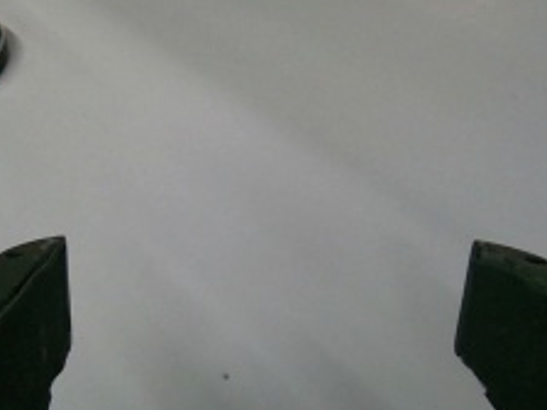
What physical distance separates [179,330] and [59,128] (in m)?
0.10

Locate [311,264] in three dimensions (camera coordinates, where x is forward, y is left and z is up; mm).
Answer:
(152, -10, -17)

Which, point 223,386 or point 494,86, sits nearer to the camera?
point 223,386

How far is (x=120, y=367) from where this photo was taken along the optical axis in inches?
5.34

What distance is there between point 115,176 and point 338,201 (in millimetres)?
74

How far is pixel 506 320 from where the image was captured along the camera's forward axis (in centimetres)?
8.2

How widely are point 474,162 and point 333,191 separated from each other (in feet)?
0.14

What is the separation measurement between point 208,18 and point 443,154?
0.379 ft

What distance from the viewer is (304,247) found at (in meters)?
0.15

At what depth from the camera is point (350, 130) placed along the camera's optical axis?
7.15 inches

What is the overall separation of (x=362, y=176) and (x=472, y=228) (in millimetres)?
35

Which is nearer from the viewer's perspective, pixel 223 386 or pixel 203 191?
pixel 223 386

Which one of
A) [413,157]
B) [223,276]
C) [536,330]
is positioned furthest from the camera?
[413,157]

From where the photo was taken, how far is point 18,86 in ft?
0.69

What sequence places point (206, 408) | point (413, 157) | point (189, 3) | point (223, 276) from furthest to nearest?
point (189, 3) → point (413, 157) → point (223, 276) → point (206, 408)

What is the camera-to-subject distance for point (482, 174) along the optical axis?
16.7cm

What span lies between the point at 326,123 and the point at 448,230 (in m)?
0.06

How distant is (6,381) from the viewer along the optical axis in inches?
2.57

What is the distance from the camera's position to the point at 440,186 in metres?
0.17

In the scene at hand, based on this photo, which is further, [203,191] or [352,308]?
[203,191]

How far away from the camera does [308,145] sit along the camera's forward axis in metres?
0.18

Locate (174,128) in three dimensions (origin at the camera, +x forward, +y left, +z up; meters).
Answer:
(0.188, 0.035, 0.027)

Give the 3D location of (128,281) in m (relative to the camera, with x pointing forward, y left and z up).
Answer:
(0.151, 0.043, -0.023)
